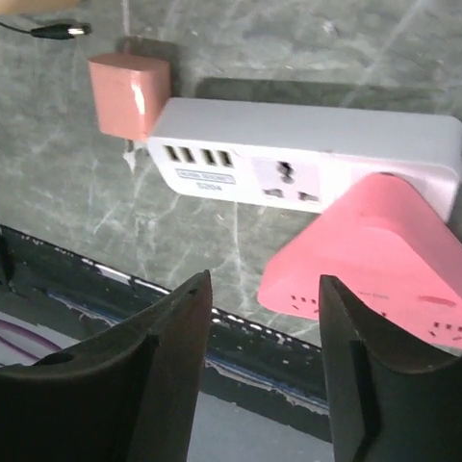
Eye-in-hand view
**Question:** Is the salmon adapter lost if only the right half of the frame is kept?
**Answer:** Yes.

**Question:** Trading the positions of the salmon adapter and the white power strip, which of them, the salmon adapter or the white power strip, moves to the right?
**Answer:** The salmon adapter.

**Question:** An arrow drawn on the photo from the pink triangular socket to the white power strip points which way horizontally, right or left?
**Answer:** Left.

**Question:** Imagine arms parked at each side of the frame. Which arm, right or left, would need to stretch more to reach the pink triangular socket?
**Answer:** Left.

